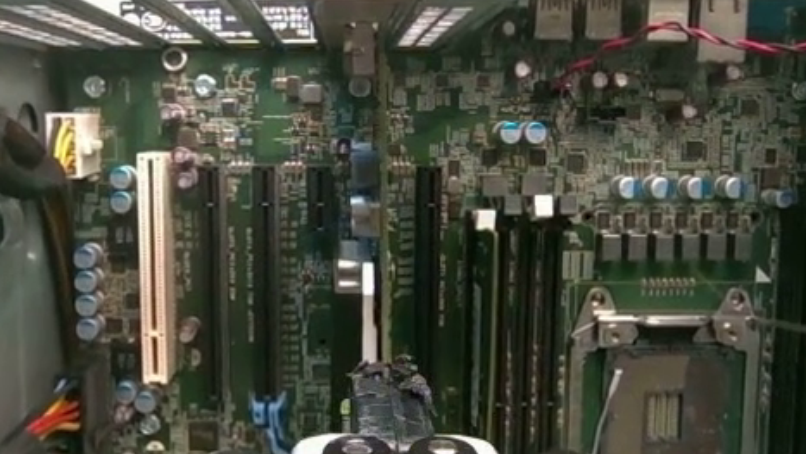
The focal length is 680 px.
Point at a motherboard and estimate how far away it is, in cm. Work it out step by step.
Location: (530, 230)
Edges: (78, 240), (780, 255)
Span in the image = sqrt((780 - 78)**2 + (255 - 240)**2) = 702 px
Actual span ~ 27.4 cm
Distance = focal length * actual span / span in the image = 680 * 27.4 / 702 = 26.5 cm
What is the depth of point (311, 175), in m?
0.254
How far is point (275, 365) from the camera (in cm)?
26.0
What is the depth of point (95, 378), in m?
0.250
